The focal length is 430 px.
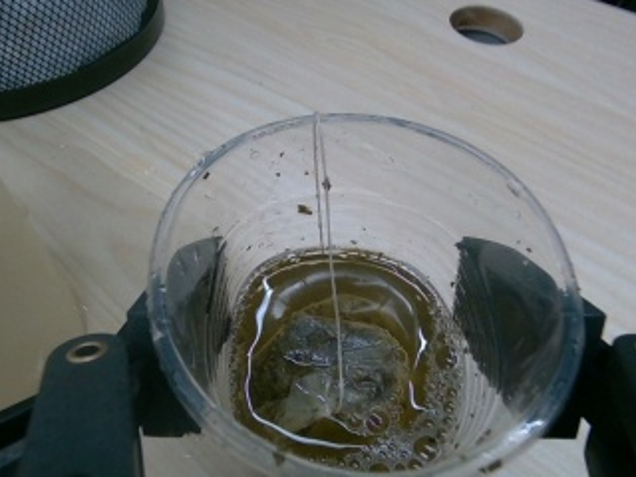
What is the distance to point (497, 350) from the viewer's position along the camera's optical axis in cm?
9.7

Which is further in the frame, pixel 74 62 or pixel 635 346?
pixel 74 62

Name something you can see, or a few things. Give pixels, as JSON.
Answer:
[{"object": "soggy tea bag", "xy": [320, 374]}, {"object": "thin clear plastic cup", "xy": [360, 299]}]

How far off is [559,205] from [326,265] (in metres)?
0.133

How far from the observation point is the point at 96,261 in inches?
7.09

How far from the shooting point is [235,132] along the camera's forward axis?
227mm

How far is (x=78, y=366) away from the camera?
62mm

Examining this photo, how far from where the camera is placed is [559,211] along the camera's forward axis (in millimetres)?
209

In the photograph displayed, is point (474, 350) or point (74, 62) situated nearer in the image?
point (474, 350)

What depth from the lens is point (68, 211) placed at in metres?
0.194

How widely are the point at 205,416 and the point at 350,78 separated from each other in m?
0.234

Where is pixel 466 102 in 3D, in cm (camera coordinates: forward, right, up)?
(25.1, 8.5, 7.8)

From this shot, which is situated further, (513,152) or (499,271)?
(513,152)

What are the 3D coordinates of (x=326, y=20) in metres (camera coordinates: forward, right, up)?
(0.294, 0.006, 0.148)

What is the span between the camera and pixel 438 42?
0.285 m

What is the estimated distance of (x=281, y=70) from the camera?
259mm

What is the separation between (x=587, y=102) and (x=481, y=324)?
0.215m
